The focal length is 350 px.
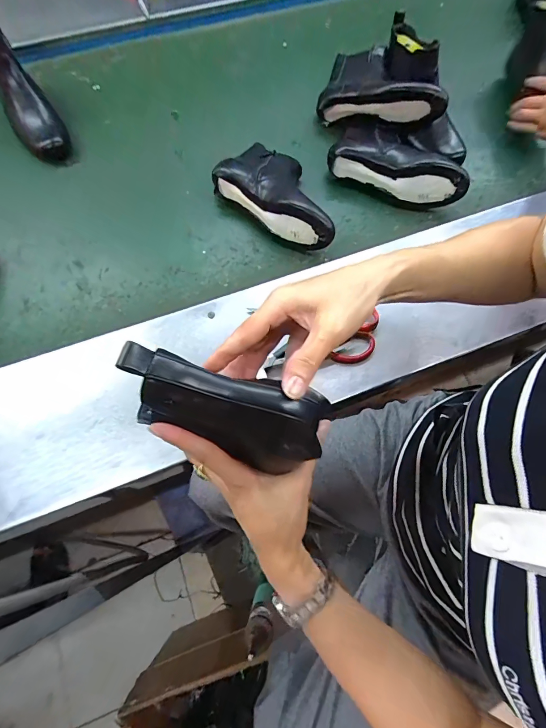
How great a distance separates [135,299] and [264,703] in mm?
644

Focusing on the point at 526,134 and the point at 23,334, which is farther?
the point at 526,134

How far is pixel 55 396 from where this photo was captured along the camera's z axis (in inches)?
20.86

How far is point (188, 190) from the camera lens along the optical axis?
2.260ft

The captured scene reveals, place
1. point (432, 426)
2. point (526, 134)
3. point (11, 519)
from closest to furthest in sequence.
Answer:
point (432, 426) → point (11, 519) → point (526, 134)

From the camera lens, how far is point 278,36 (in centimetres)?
89.9

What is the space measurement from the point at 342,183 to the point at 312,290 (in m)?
0.534

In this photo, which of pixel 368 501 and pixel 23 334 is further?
pixel 23 334

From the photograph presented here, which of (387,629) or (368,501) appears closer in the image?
(387,629)

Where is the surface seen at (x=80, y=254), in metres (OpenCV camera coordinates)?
(-0.344, -0.196, 0.645)

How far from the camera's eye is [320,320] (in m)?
0.248

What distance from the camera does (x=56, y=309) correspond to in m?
0.612

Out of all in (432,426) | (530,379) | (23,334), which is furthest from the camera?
(23,334)

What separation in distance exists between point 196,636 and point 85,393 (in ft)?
3.012

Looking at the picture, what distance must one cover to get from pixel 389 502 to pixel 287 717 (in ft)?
0.981

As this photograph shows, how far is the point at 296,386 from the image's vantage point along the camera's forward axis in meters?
0.239

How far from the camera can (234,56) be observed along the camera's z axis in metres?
0.925

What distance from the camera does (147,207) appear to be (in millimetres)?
661

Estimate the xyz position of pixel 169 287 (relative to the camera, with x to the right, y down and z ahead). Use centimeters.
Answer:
(-17.8, -13.3, 61.4)

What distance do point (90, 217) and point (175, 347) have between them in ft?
1.095

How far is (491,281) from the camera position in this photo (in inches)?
12.72

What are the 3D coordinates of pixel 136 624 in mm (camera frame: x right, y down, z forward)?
(-416, 803, 1067)

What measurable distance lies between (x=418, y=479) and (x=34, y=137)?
91.4 centimetres
